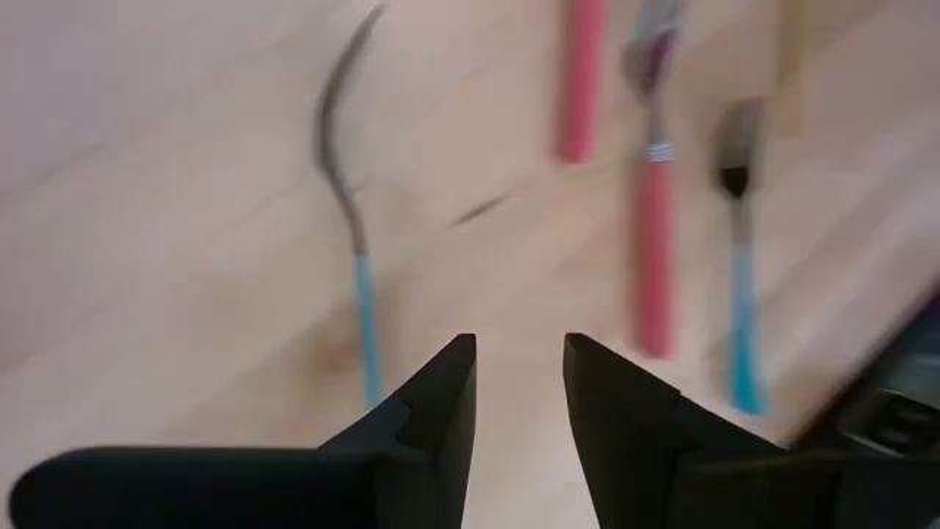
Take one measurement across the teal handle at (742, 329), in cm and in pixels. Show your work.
Physical size ≈ 9.8 cm
Edge pixels: (734, 244), (750, 413)
Apparent size = √((750 − 734)² + (413 − 244)²) = 170 px
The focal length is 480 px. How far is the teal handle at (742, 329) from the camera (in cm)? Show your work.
Depth = focal length × physical size / apparent size = 480 × 9.8 / 170 = 27.7 cm
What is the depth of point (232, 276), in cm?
17.9
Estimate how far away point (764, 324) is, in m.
0.280
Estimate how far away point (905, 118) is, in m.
0.306
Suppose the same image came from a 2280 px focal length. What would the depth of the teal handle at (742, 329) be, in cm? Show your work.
Depth = focal length × physical size / apparent size = 2280 × 9.8 / 170 = 131.4 cm
